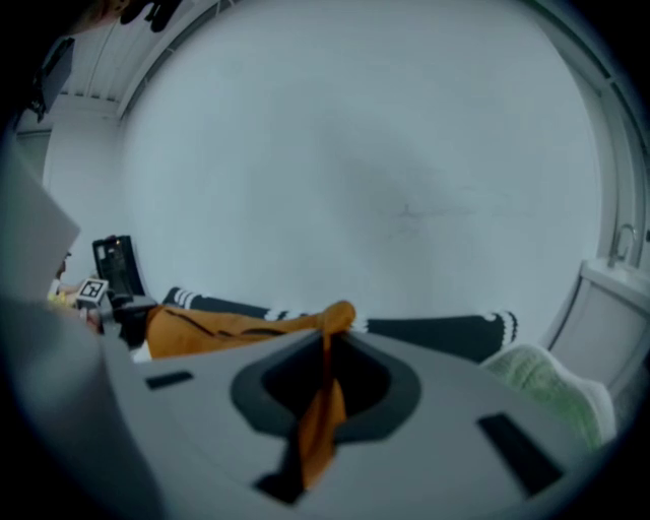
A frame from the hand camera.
How far from the camera would you say the surface at (256, 244) is? Round it.
Answer: 18 inches
How far away from the viewer does the surface at (432, 244) sit? Round it.
Answer: 13 inches
Distance, the surface at (343, 216) to the surface at (432, 244)? Round it.
Answer: 9 inches
